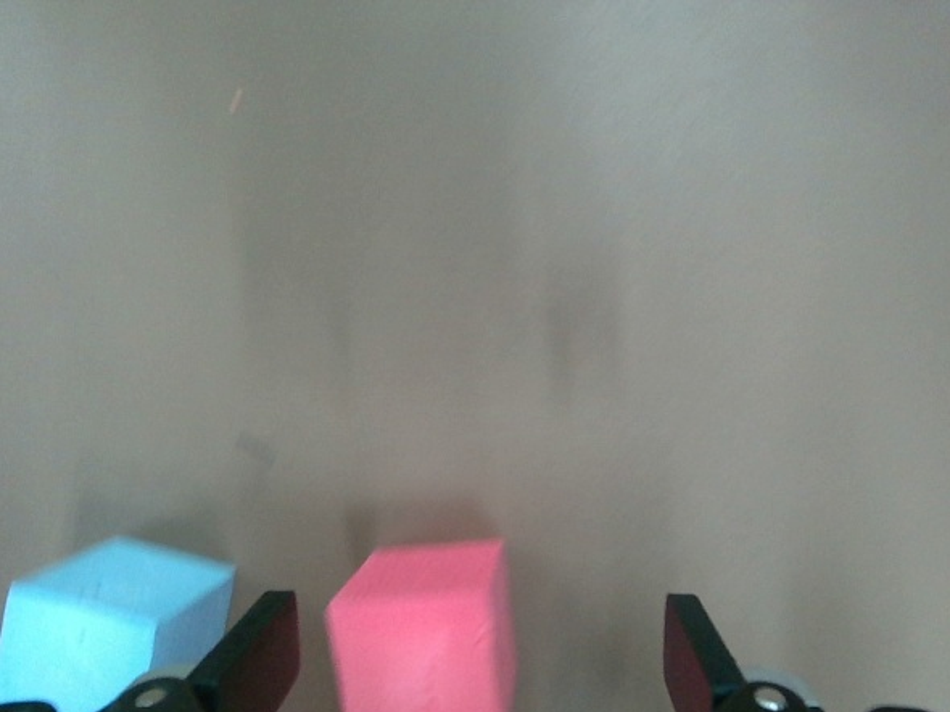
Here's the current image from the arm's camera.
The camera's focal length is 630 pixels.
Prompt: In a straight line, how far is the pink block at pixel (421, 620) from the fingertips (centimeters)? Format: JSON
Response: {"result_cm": 6.3}

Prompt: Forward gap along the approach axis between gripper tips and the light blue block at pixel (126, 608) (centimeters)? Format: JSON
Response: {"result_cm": 7.5}

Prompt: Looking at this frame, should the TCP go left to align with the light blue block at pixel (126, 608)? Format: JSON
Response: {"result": true}

